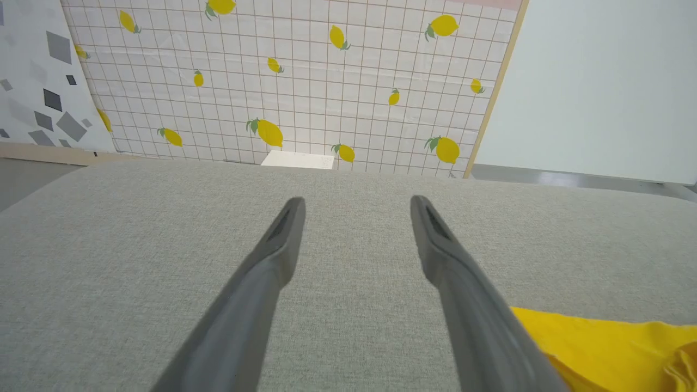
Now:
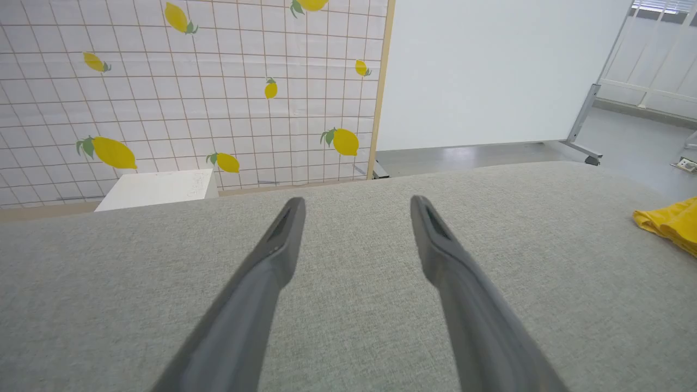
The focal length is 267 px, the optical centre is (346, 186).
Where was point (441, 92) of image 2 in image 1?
[551, 115]
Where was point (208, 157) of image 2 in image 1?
[333, 146]
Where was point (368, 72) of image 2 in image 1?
[481, 90]
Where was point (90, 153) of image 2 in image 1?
[254, 131]
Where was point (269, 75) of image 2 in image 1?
[395, 87]
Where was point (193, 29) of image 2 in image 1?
[346, 46]
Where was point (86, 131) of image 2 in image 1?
[255, 114]
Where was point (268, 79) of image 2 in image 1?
[393, 90]
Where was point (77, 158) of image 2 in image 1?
[245, 132]
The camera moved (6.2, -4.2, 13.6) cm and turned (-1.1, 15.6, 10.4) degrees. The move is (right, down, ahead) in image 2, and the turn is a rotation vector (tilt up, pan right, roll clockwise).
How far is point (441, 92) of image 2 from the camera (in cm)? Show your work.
In image 1: (551, 115)
Lens distortion: small
With the camera's turn undone = (551, 115) rotated by (1.1, -15.6, -10.4) degrees = (441, 95)
Shift in y = 95 - 92 = 3 px, too small to triangulate
Depth ≈ 100.6 cm
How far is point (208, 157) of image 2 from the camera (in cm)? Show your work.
In image 1: (333, 146)
Lens distortion: small
With the camera's turn undone = (333, 146) rotated by (1.1, -15.6, -10.4) degrees = (249, 148)
Shift in x = 249 - 208 = 41 px
Pixels from centre = 249 - 346 = -97 px
Depth = (focal length * move right - pixels from centre * move ahead) / shift = (267 * 6.2 - (-97) * 13.6) / 41 = (1655.4 - (-1319.2)) / 41 = 2974.6 / 41 = 72.6 cm
